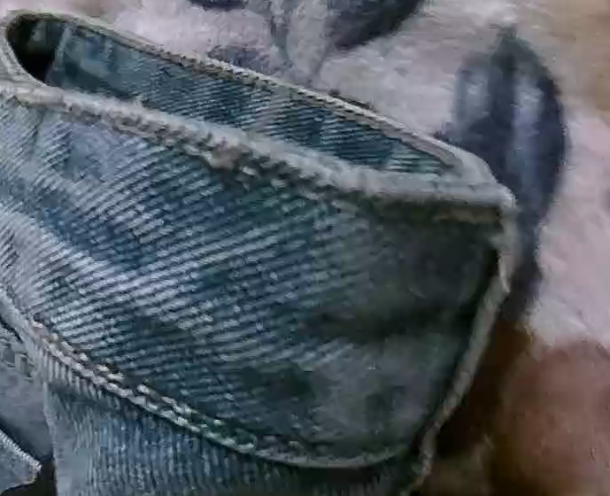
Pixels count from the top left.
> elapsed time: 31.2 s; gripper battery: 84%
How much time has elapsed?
The elapsed time is 31.2 s.
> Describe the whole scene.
A piece of faded blue denim clothing fills most of the view, with its band standing slightly open and lines of stitching along its edges. Behind it is a soft, pale pinkish fabric with dark leaf or petal shapes. A blurry reddish-brown area shows at the lower right.
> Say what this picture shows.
It shows a close-up of a stitched blue denim band, part of a garment, lying on a pale patterned fabric.
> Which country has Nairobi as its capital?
Kenya
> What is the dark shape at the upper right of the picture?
A dark leaf or petal shape on the fabric
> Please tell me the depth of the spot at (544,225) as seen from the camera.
Looks like 77 mm.
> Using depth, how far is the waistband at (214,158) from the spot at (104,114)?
It comes to 17 mm.
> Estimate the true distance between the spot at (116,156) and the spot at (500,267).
approx 50 mm
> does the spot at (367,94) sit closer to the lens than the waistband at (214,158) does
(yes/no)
no
